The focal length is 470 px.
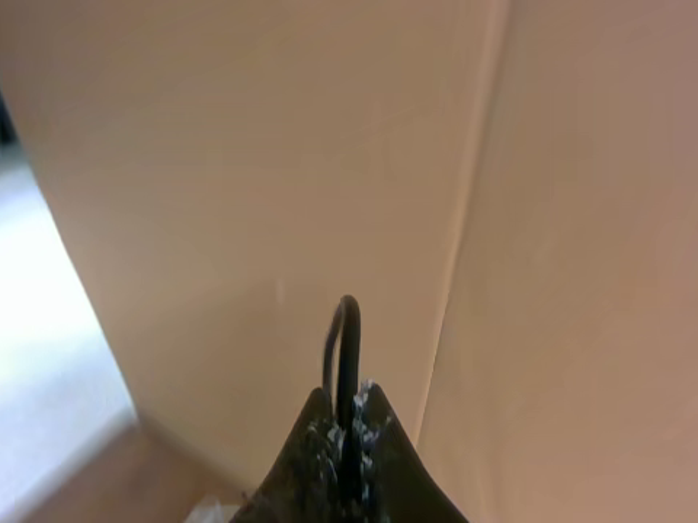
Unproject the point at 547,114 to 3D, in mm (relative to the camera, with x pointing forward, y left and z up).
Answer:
(188, -78, 58)

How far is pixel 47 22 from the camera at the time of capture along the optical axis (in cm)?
31.8

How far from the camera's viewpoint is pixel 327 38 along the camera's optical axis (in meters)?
0.218

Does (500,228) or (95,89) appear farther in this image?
(95,89)

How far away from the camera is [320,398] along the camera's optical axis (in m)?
0.087

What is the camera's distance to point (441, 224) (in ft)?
0.782

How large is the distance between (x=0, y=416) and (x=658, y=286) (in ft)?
2.004

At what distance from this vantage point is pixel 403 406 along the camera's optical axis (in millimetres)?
336

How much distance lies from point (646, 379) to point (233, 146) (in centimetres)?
25.4

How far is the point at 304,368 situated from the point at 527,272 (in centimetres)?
20.9

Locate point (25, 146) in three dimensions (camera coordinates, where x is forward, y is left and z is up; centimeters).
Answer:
(43.3, 30.5, 10.9)

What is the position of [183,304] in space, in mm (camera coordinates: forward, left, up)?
(426, 150, -39)

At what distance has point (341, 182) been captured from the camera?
257mm

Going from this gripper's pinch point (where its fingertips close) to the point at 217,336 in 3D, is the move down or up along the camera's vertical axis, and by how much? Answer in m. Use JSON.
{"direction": "down", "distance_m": 0.034}

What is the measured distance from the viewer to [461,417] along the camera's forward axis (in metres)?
0.311

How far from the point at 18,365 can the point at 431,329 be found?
47.1cm

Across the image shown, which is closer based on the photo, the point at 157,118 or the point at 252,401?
the point at 157,118

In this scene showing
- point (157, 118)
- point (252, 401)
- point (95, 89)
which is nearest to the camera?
point (157, 118)

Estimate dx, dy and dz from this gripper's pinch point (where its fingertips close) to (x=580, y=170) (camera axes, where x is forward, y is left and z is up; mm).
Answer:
(98, -97, 71)

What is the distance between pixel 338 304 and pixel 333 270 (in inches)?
1.07

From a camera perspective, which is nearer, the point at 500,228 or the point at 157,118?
the point at 500,228

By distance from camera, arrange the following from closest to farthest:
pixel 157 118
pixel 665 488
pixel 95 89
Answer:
1. pixel 665 488
2. pixel 157 118
3. pixel 95 89

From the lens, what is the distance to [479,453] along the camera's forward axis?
0.323 metres

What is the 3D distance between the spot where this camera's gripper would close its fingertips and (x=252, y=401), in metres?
0.397

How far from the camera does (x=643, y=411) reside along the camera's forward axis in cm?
23.7

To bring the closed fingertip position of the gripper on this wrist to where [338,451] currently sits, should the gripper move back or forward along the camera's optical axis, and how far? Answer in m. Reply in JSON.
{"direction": "back", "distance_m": 0.026}

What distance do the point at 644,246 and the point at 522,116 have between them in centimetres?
7.3
